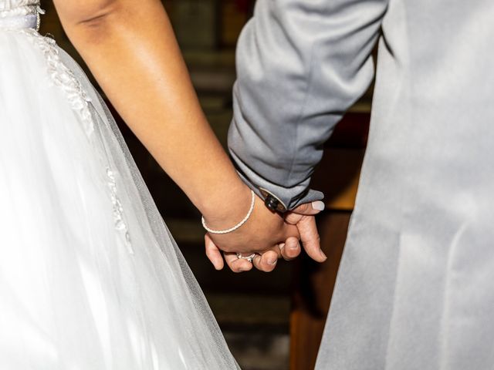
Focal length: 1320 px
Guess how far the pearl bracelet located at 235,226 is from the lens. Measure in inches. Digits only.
57.5

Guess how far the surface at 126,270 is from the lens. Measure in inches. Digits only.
52.8

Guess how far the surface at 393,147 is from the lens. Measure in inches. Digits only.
48.1

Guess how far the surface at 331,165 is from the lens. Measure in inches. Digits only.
68.4

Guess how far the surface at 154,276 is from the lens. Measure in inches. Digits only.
54.0

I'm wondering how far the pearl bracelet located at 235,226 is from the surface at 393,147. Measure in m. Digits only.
0.290

